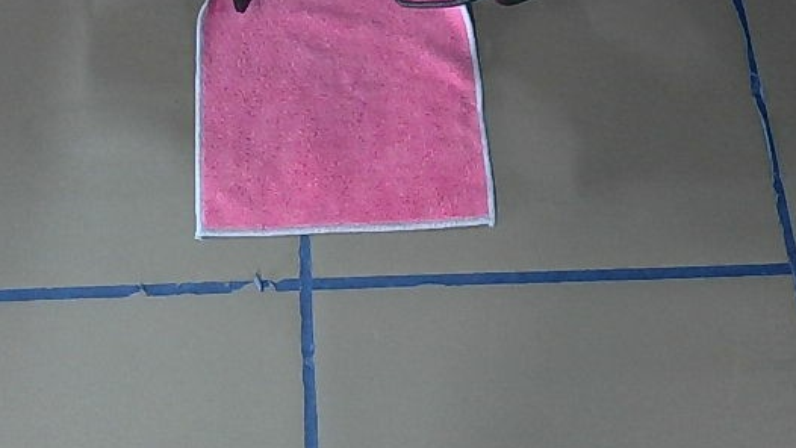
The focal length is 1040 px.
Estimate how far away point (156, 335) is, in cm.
81.3
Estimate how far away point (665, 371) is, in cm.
81.6
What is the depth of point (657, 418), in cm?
80.2
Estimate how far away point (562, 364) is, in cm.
81.7
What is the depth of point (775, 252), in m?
0.87
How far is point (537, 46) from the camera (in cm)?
93.2
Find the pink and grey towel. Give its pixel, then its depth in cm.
(321, 106), 89.6 cm
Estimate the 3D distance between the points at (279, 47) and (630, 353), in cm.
39.5
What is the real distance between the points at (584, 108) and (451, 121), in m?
0.12
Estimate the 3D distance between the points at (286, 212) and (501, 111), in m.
0.21
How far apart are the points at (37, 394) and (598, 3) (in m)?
0.58
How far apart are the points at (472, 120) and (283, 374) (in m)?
0.27
